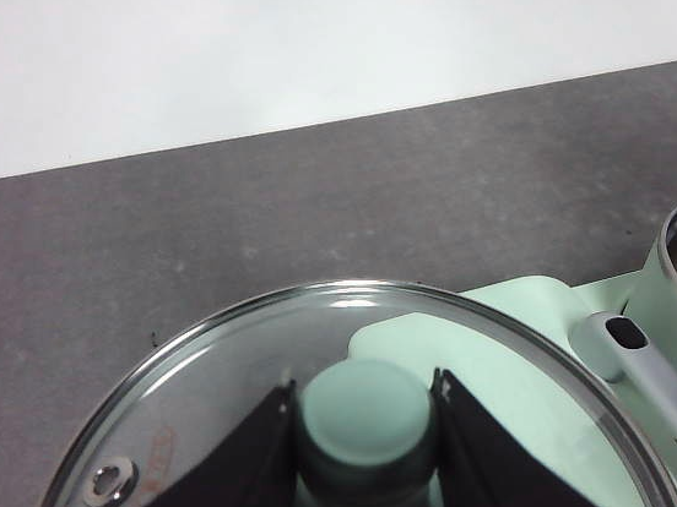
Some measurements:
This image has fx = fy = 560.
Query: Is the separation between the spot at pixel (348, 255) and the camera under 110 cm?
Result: yes
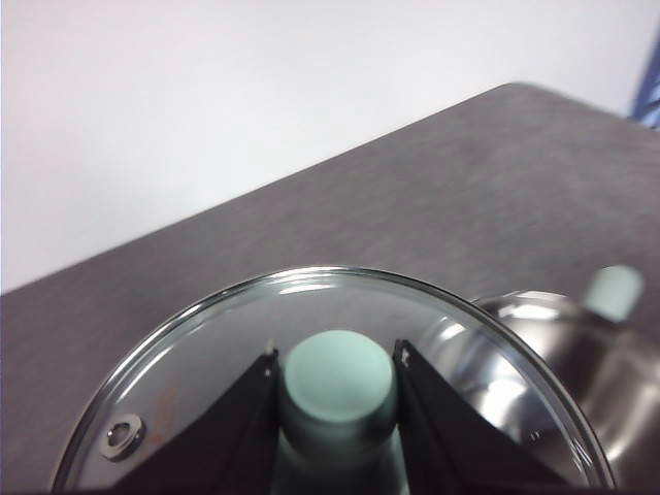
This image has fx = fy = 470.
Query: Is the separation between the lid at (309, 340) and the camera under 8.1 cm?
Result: no
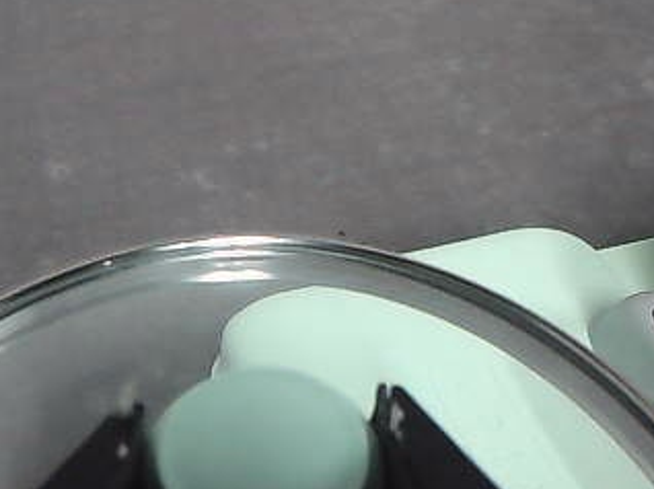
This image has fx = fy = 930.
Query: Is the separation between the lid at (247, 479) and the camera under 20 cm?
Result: yes
